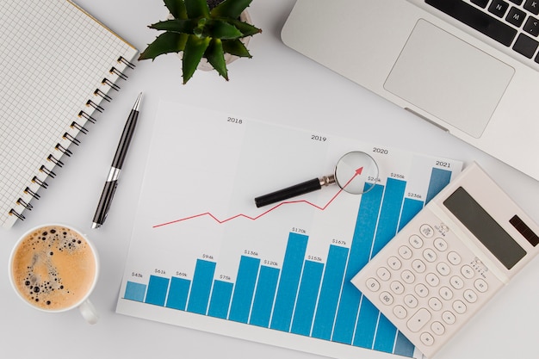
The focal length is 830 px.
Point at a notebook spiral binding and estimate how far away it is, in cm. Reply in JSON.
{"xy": [71, 137], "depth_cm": 80.2}
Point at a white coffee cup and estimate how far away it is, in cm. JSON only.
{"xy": [55, 269], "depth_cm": 77.9}
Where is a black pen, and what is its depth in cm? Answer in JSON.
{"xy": [116, 166], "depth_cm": 80.4}
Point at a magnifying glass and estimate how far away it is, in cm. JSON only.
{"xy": [343, 175], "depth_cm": 80.8}
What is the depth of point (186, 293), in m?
0.813
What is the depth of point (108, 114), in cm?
81.1
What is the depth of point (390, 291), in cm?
80.0
